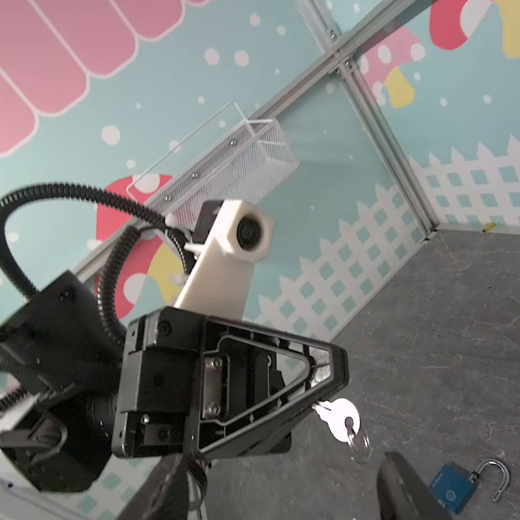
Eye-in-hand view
Q: So if the arm pushes the gripper 26 centimeters forward, do the fingertips end up past the small blue padlock at (x=452, y=485) or not?
A: Yep.
Q: Spatially speaking, is the gripper on the right-hand side of the small blue padlock at (x=452, y=485)?
A: Nope.
